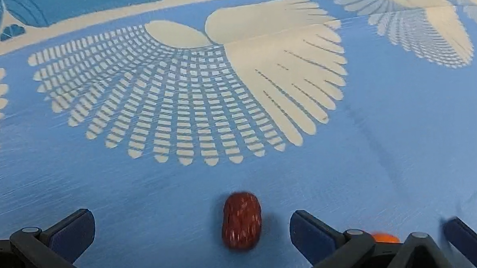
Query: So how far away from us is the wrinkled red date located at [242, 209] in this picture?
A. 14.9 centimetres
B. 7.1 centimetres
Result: A. 14.9 centimetres
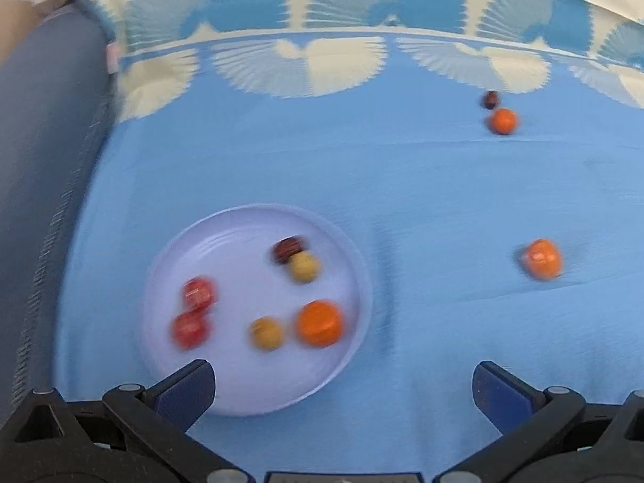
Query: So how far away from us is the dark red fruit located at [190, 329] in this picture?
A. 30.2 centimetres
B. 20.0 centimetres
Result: A. 30.2 centimetres
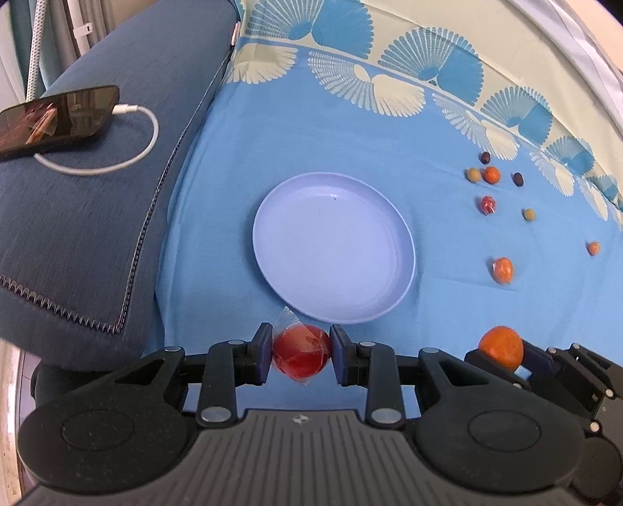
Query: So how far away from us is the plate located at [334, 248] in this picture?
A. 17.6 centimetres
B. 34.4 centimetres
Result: B. 34.4 centimetres
